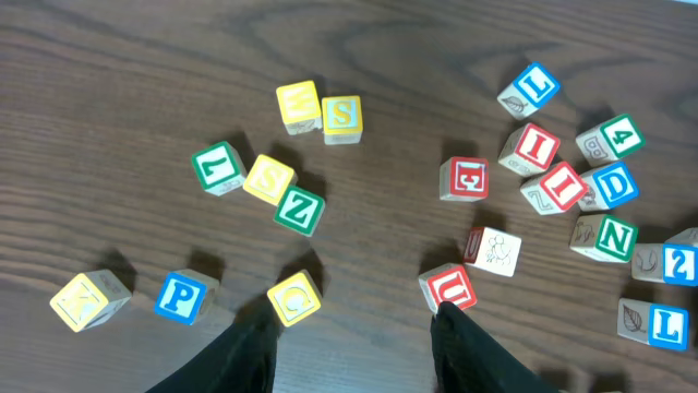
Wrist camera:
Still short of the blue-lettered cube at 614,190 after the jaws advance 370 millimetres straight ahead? No.
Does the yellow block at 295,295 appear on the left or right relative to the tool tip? Left.
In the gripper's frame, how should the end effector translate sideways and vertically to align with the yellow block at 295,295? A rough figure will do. Left by 0.04 metres; down by 0.10 metres.
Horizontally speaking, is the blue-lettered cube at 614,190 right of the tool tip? Yes.
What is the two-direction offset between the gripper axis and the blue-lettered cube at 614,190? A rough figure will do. Right by 0.21 metres; down by 0.04 metres.
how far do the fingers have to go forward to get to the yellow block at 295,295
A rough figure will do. Roughly 0.13 metres.
